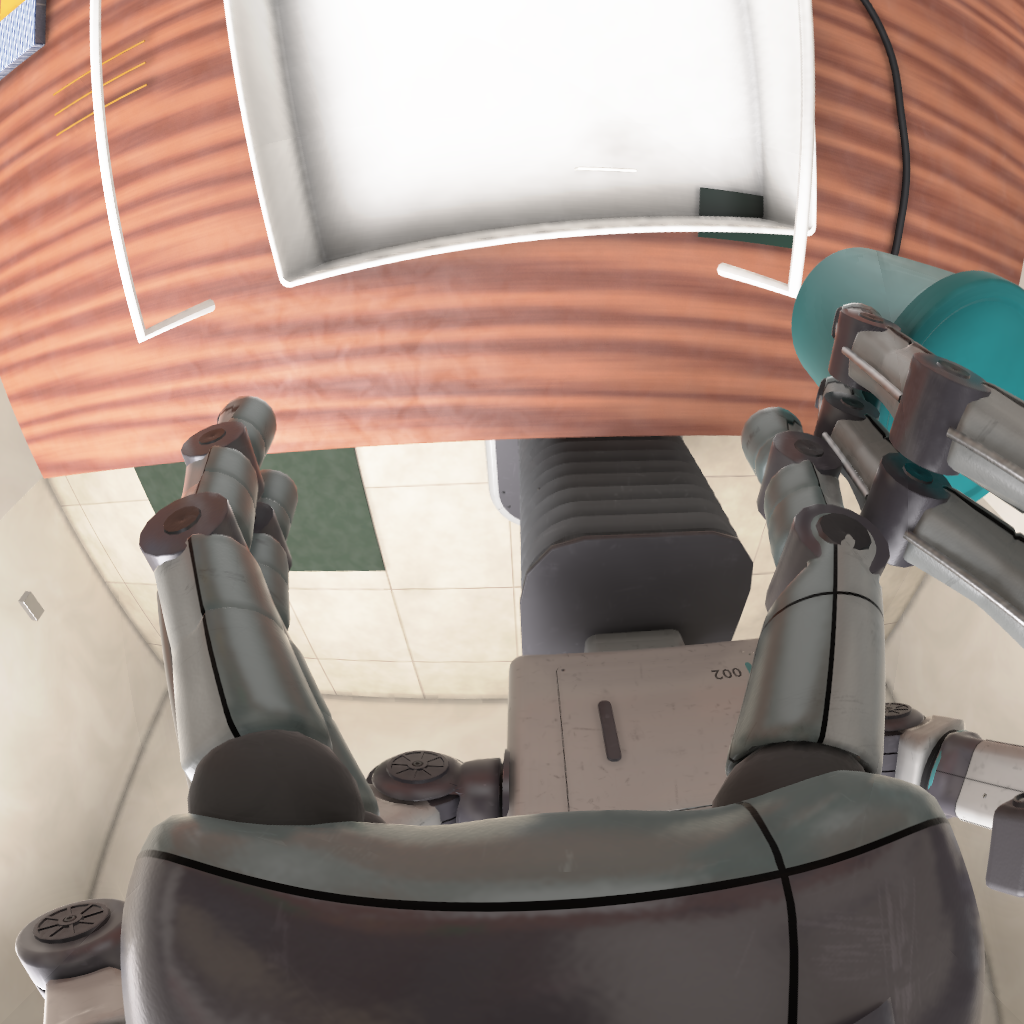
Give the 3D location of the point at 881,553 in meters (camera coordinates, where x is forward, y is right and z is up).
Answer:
(0.072, 0.065, -0.007)

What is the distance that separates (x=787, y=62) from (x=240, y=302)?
61.8 centimetres

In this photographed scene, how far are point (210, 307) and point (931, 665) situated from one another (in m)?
2.76

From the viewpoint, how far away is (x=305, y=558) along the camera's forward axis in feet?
5.61

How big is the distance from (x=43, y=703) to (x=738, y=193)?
2.62 m

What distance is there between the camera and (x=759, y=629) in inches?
77.80

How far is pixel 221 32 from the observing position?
29.1cm

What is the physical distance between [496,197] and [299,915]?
0.53 m

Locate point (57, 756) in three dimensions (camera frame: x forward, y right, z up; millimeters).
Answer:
(1338, -1933, -1040)

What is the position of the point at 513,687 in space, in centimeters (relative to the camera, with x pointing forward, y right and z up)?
(52.6, 0.2, -19.1)

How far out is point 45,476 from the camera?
622mm

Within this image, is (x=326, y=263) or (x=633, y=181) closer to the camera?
(x=633, y=181)

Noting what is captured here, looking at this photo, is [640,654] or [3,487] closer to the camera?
[640,654]

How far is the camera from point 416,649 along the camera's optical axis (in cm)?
202.3

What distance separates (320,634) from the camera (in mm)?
1982

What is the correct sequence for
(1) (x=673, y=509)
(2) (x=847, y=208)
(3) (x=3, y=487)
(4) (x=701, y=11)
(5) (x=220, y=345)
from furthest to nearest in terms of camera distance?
1. (3) (x=3, y=487)
2. (1) (x=673, y=509)
3. (5) (x=220, y=345)
4. (2) (x=847, y=208)
5. (4) (x=701, y=11)

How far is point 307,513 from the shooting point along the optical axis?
158.7cm

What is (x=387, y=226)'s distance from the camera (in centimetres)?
44.4

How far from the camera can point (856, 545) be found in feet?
0.24

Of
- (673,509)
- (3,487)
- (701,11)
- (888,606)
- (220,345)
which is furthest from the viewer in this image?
(888,606)

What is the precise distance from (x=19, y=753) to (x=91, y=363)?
6.189 feet

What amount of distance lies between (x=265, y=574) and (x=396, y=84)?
1.634 ft

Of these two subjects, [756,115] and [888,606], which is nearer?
[756,115]
